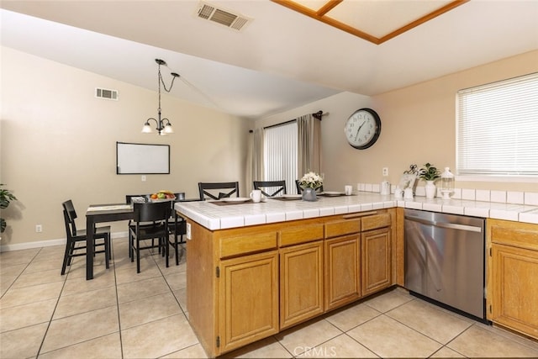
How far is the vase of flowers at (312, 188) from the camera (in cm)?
247.3
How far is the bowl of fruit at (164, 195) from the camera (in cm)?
383.2
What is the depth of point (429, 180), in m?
2.73
